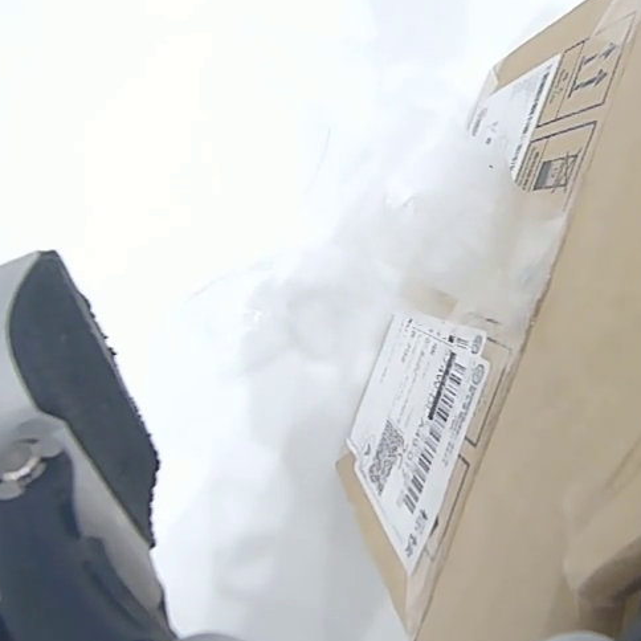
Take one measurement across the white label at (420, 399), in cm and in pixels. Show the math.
Physical size ≈ 8.1 cm
Edge pixels: (378, 516), (448, 323)
Size in the image = √((448 − 378)² + (516 − 323)²) = 205 px
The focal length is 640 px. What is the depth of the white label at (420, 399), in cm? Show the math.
Distance = focal length × physical size ÷ size in the image = 640 × 8.1 ÷ 205 = 25.3 cm
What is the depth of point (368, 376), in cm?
33.5
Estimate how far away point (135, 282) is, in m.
0.309
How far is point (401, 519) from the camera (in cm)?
22.9
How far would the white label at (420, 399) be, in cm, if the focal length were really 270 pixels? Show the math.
Distance = focal length × physical size ÷ size in the image = 270 × 8.1 ÷ 205 = 10.7 cm
